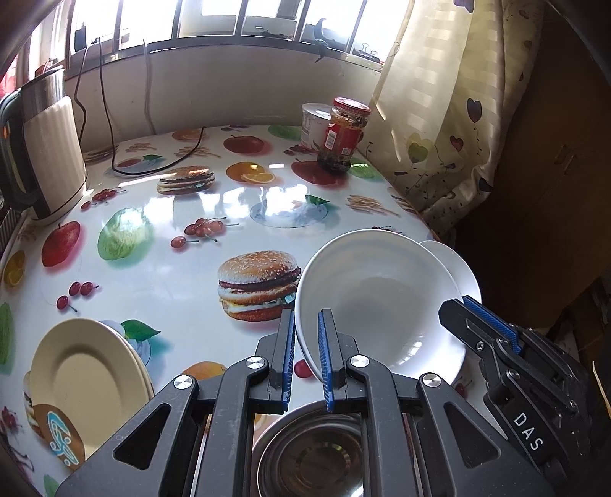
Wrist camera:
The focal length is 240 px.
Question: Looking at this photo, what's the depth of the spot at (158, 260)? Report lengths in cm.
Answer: Approx. 22.7 cm.

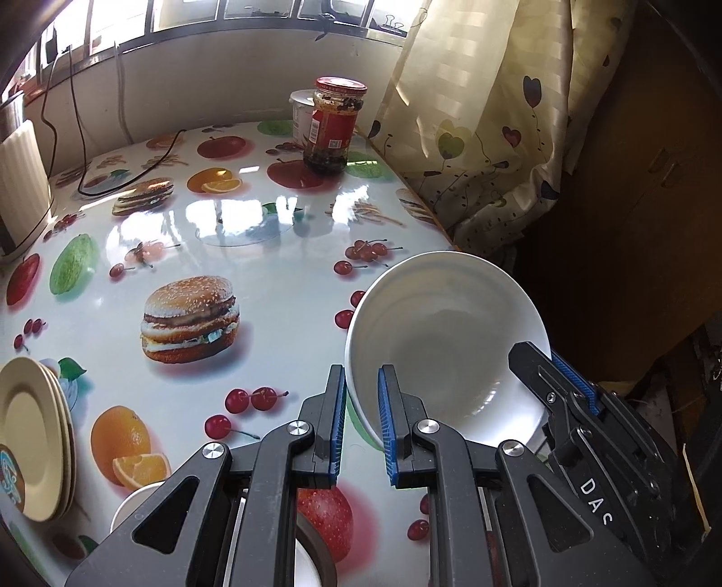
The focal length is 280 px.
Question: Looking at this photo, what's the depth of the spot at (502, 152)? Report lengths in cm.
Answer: Approx. 45.6 cm.

